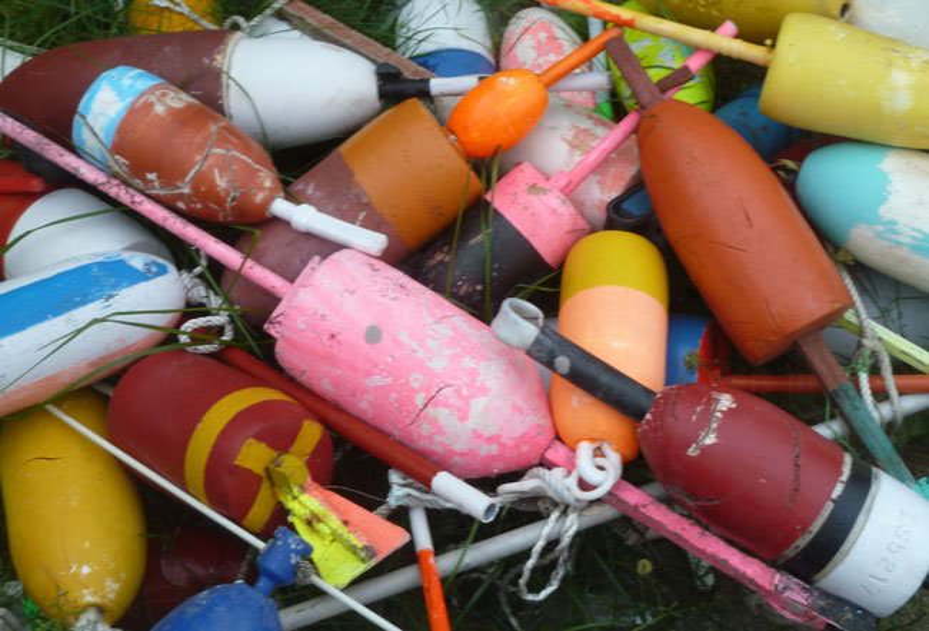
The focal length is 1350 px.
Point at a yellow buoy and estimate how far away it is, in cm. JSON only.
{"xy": [610, 331], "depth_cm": 136.8}
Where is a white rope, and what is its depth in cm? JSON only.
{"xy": [868, 355], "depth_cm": 142.1}
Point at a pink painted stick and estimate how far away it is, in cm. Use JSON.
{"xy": [629, 125], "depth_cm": 149.4}
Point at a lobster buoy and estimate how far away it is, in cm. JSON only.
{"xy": [410, 367], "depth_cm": 133.7}
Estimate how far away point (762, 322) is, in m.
1.348
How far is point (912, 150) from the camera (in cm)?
143.5
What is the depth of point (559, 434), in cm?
137.8
